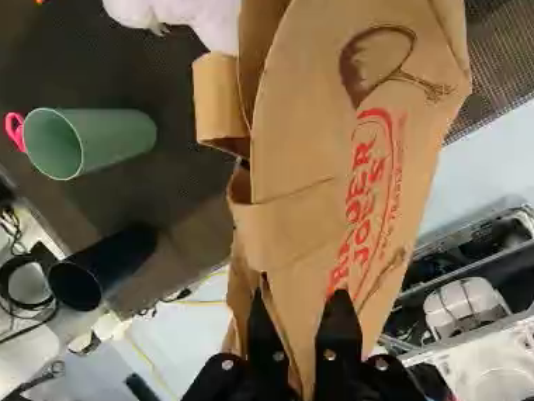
The green cup at (87,145) has a width of 8 cm.
The distance from the camera to the green cup at (87,145) is 42 cm.
